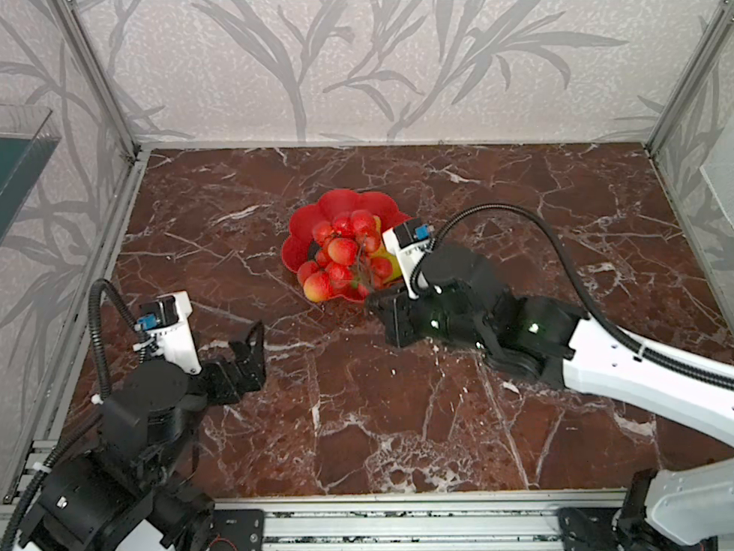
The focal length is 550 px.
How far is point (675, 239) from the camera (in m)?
1.091
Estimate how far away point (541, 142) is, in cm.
126.8
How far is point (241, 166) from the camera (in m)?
1.205
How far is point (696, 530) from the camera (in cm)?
59.9
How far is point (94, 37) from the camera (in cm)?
105.3
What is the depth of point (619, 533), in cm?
73.6
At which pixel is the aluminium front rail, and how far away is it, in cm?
(337, 541), 76.8 cm
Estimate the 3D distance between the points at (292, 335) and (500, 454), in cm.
38.2
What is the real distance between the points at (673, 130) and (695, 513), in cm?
85.5
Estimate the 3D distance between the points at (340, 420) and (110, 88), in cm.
79.5
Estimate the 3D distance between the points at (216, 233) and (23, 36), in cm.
46.7
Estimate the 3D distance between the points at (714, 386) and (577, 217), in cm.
68.4
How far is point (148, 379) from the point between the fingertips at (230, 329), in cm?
20.5
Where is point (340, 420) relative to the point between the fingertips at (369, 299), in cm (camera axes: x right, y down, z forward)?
-4.4, 20.9, 10.7
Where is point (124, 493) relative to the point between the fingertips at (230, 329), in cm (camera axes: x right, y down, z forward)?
-3.8, 9.2, -22.3
